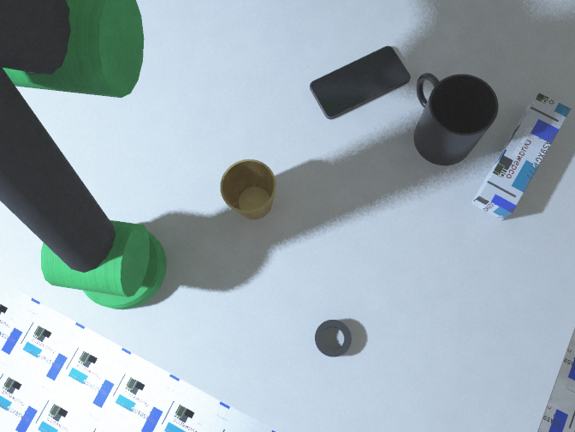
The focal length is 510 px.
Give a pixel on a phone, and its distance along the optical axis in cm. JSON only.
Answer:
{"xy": [359, 82], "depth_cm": 82.5}

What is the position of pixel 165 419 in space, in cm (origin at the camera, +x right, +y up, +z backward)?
(-34.4, -57.2, -144.0)

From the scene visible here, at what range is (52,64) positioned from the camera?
0.424 m

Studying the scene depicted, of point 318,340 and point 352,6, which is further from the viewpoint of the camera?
point 352,6

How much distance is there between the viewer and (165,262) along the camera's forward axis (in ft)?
2.506

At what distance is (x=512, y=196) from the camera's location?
73.1 cm

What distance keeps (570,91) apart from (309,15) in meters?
0.432

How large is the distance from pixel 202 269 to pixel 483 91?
472mm

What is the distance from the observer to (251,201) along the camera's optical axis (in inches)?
30.99

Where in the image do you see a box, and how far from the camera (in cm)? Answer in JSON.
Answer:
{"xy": [521, 157], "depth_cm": 74.5}

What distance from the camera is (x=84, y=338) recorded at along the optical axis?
1509mm

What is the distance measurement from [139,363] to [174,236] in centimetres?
84.5

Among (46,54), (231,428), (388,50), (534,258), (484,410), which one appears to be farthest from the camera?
(231,428)

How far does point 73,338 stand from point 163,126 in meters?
0.952

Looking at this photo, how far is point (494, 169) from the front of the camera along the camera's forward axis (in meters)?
0.743

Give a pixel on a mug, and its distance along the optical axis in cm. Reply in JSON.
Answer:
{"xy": [455, 112], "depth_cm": 80.1}

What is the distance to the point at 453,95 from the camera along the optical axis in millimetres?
757

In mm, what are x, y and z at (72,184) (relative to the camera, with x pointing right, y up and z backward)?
(-216, 31, -512)

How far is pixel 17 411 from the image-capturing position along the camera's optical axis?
146.5 centimetres

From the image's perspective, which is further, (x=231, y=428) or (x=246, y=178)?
(x=231, y=428)
